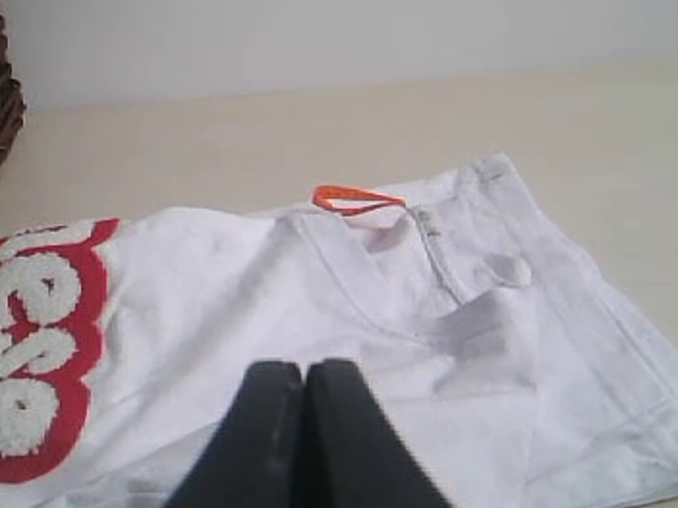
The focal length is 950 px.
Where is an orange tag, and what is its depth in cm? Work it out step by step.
Pixel: (329, 197)
Edge pixels: (311, 200), (402, 200)
Apparent size = 402 - 311 = 91 px
Actual size ~ 5.2 cm
Depth = focal length * actual size / apparent size = 950 * 5.2 / 91 = 54.3 cm
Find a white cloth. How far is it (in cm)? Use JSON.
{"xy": [536, 395], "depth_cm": 39.9}
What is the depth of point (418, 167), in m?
0.59
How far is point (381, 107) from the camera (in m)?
0.67
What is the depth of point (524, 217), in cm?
53.0
